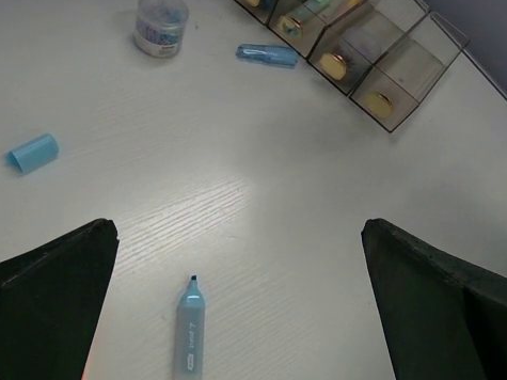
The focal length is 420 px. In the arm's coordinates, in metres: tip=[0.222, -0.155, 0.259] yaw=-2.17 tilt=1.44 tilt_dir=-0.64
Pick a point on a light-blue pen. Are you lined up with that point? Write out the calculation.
Light-blue pen: at (188, 341)
Going straight down, the gripper lands at: (160, 346)
Offset right in the image ≈ 0.022 m
Offset up in the image ≈ 0.004 m
Image right, in the arm's axes = (cos(yaw), sin(yaw)) = (cos(-2.17), sin(-2.17)) = (-0.564, -0.826)
Image up, in the arm's axes = (-sin(yaw), cos(yaw)) = (0.826, -0.564)
Move = offset right × image right + offset up × image up = 0.022 × (-0.564, -0.826) + 0.004 × (0.826, -0.564) = (-0.009, -0.020) m
Goal = tip + move = (0.222, -0.155) + (-0.009, -0.020) = (0.213, -0.175) m
Distance to move = √((-0.009)² + (-0.020)²) = 0.022 m
Lined up (within 0.02 m)? 0.022 ≥ 0.02, so no
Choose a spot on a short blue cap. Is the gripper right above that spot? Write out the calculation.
Short blue cap: at (33, 152)
Going straight down, the gripper lands at: (160, 346)
Offset right in the image ≈ -0.136 m
Offset up in the image ≈ 0.158 m
Image right, in the arm's axes = (cos(yaw), sin(yaw)) = (cos(-2.17), sin(-2.17)) = (-0.564, -0.826)
Image up, in the arm's axes = (-sin(yaw), cos(yaw)) = (0.826, -0.564)
Move = offset right × image right + offset up × image up = -0.136 × (-0.564, -0.826) + 0.158 × (0.826, -0.564) = (0.207, 0.023) m
Goal = tip + move = (0.222, -0.155) + (0.207, 0.023) = (0.429, -0.132) m
Distance to move = √(0.207² + 0.023²) = 0.208 m
Lined up (within 0.02 m)? 0.208 ≥ 0.02, so no
